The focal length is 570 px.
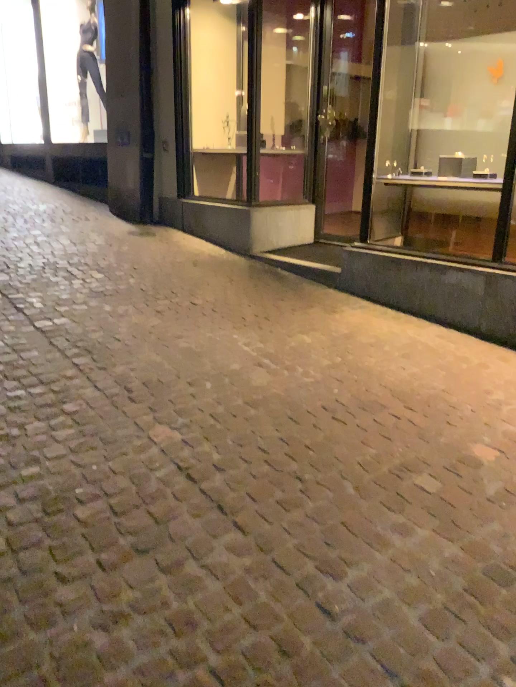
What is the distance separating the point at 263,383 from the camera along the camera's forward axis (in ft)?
9.59

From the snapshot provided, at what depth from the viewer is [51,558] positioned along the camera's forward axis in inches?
67.5

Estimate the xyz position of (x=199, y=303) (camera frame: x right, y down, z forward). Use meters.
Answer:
(-0.42, -0.23, 4.09)

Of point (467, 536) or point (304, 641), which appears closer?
point (304, 641)

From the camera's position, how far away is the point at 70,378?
2816 millimetres

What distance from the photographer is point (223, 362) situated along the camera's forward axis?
10.3 feet

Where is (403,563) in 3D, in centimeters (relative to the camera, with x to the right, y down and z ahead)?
(47, 73, 182)

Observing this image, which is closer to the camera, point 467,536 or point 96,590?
point 96,590

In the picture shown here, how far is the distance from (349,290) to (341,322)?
2.45 feet

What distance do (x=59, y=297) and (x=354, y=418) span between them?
7.57ft

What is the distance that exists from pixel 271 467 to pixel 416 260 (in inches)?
95.7

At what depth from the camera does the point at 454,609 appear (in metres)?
1.66

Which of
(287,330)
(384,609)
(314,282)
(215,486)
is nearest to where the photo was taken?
(384,609)

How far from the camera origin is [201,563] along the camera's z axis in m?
1.76

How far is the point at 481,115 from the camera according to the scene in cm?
437

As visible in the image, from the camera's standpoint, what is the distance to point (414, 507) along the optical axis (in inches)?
82.2

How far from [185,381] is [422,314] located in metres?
2.02

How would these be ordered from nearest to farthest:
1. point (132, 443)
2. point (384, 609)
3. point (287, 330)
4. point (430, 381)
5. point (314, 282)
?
point (384, 609), point (132, 443), point (430, 381), point (287, 330), point (314, 282)

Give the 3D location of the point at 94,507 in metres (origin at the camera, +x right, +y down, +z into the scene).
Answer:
(-0.56, 0.59, 1.95)

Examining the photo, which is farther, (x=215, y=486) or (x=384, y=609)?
(x=215, y=486)

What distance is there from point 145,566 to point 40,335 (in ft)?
6.36

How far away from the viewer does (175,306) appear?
13.1 ft

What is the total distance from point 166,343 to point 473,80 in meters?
3.14
